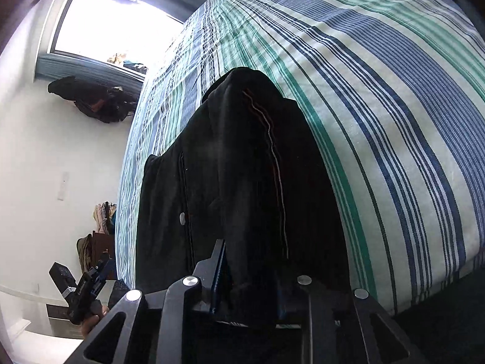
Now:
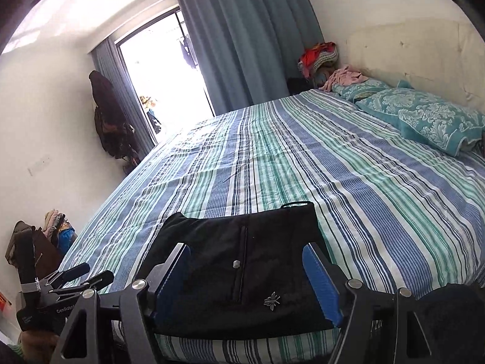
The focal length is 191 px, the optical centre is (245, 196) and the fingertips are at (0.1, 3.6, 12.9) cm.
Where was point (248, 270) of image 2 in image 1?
[193, 226]
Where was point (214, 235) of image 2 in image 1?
[167, 177]
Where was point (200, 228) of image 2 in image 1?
[159, 170]
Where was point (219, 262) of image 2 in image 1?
[174, 220]
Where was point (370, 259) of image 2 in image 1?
[409, 154]
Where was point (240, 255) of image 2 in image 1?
[183, 203]
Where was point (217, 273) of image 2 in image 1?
[175, 236]
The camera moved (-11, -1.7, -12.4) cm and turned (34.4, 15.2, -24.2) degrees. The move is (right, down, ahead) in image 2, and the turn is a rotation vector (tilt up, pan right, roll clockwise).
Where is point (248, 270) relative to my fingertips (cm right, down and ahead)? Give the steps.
Match in image 1: (193, 226)
Lens distortion: small
With the camera's turn undone = (193, 226) rotated by (-34.4, -15.2, 24.2) degrees = (60, 333)
Disparity in x = 60 - 248 = -188 px
Pixels from centre = 60 - 245 = -185 px
Depth = (focal length · move right - pixels from centre · move ahead) / disparity = (191 · (-11) - (-185) · (-12.4)) / (-188) = (-2101 - 2294) / (-188) = -4395 / (-188) = 23.4 cm
Right of the camera ≈ 0.4 cm
Down from the camera ≈ 9.5 cm
From the fingertips = (right, down, depth) - fingertips = (0.4, 9.5, 23.4) - (0.1, 3.6, 12.9) = (0.3, 5.9, 10.5) cm
Between the fingers? no
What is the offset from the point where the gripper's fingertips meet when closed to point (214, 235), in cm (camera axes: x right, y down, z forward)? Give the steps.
Match in image 1: (167, 177)
Lens distortion: small
With the camera's turn undone = (167, 177) rotated by (-34.4, -15.2, 24.2) degrees = (82, 250)
Disparity in x = 82 - 214 = -132 px
Pixels from centre = 82 - 245 = -163 px
Depth = (focal length · move right - pixels from centre · move ahead) / disparity = (191 · (-11) - (-163) · (-12.4)) / (-132) = (-2101 - 2021.2) / (-132) = -4122.2 / (-132) = 31.2 cm
Right of the camera ≈ -5.3 cm
Down from the camera ≈ 6.5 cm
From the fingertips = (right, down, depth) - fingertips = (-5.3, 6.5, 31.2) - (0.1, 3.6, 12.9) = (-5.4, 2.9, 18.3) cm
Between the fingers? no
